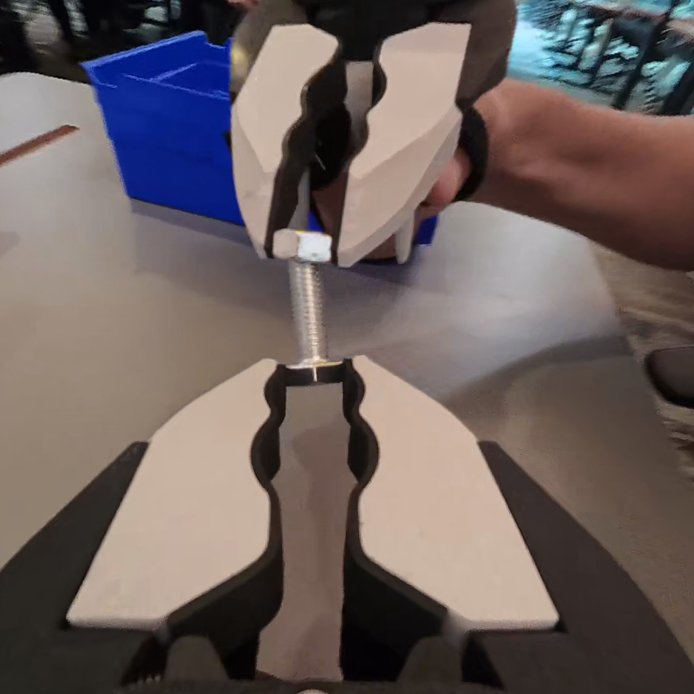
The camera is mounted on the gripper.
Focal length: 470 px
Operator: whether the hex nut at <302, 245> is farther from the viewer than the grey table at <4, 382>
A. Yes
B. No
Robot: B. No
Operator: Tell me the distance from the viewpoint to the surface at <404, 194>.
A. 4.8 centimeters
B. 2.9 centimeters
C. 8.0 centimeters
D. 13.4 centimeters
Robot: D. 13.4 centimeters
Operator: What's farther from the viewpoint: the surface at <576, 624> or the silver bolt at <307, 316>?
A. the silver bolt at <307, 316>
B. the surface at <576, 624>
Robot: A. the silver bolt at <307, 316>
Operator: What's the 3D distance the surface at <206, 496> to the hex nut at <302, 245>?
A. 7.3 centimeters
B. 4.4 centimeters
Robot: A. 7.3 centimeters
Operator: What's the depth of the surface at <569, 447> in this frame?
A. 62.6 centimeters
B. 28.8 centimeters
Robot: B. 28.8 centimeters
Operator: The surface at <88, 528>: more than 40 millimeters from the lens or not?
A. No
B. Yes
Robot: B. Yes
